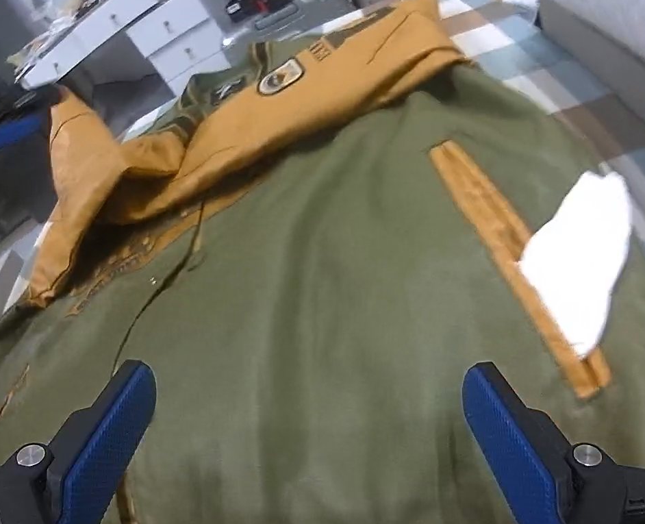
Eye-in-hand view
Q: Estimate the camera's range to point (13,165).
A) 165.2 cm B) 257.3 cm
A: A
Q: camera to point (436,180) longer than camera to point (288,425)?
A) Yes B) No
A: A
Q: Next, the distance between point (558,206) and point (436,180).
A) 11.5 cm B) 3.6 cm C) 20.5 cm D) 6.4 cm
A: D
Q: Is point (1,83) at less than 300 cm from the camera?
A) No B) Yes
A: B
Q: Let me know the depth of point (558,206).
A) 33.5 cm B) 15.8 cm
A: B
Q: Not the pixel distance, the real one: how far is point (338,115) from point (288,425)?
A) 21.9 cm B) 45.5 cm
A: A
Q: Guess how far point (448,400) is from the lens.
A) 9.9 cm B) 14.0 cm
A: B
